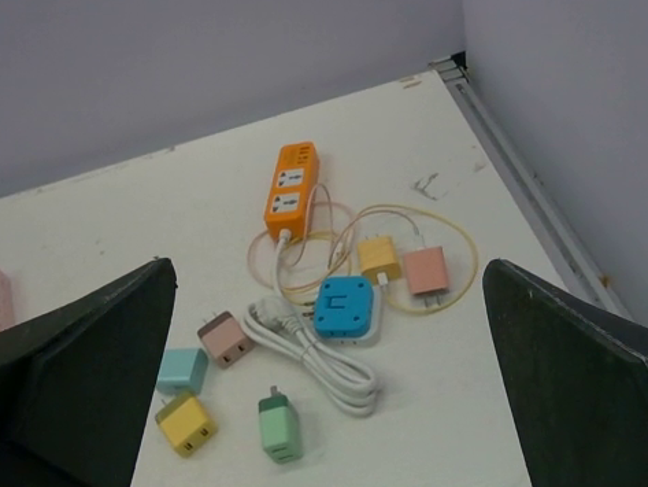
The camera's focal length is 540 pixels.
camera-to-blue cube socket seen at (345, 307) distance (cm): 53.7
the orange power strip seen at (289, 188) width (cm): 5.5
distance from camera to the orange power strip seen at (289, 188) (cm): 67.6
